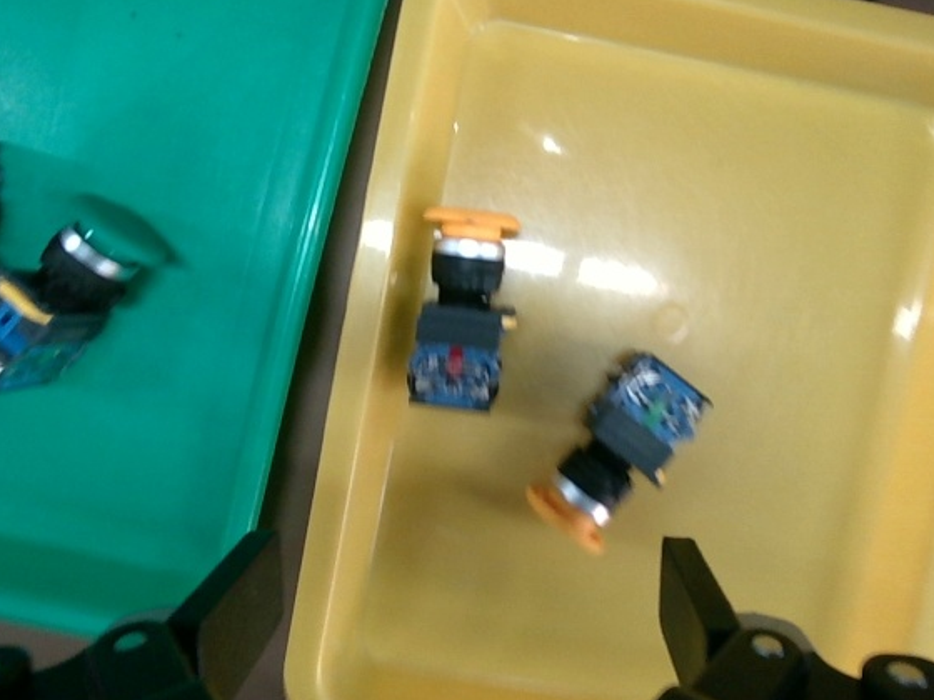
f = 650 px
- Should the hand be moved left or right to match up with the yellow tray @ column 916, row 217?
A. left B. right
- B.
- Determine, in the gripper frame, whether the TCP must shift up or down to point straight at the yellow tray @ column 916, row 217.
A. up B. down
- A.
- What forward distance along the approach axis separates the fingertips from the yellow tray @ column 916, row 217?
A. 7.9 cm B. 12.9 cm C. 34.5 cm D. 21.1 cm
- B.
